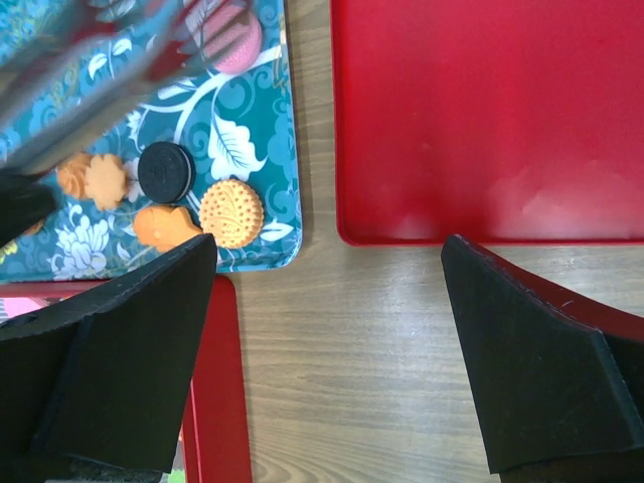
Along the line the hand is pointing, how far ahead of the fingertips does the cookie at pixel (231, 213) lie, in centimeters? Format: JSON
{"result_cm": 10.5}

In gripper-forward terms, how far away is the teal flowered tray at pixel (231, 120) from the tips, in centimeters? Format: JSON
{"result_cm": 16.2}

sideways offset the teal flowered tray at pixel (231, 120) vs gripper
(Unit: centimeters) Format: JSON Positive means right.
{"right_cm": -6.6}

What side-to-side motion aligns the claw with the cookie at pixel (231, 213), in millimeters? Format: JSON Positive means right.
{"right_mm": -64}

